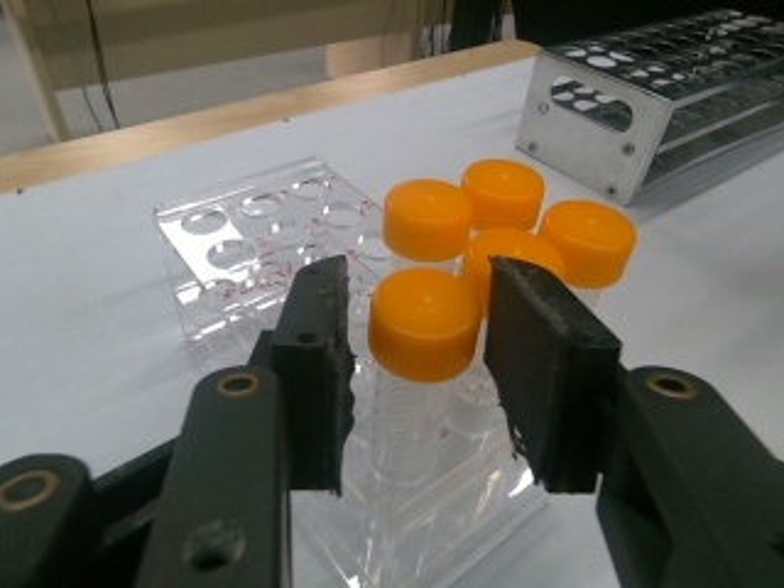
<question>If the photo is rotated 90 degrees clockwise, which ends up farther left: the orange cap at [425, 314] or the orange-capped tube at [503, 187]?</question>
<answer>The orange cap</answer>
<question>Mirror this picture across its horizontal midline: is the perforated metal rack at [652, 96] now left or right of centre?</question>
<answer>Right</answer>
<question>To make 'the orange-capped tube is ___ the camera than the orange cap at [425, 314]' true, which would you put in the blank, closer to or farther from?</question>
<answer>Farther from</answer>
